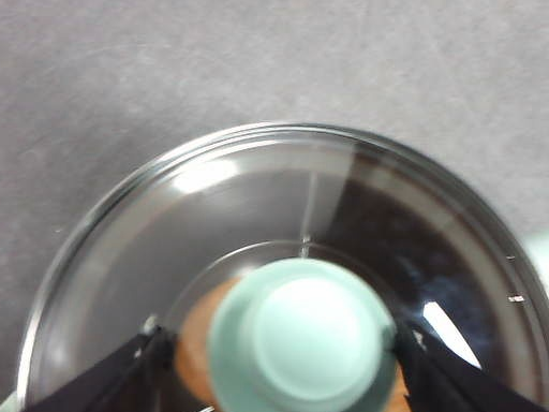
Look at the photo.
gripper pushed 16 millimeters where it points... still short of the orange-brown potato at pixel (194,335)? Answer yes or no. yes
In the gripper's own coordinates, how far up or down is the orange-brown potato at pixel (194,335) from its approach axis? Shift 0.024 meters down.
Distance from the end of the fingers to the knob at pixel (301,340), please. 0.017 meters from the fingertips.
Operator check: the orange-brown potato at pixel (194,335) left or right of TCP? Going by the photo, left.
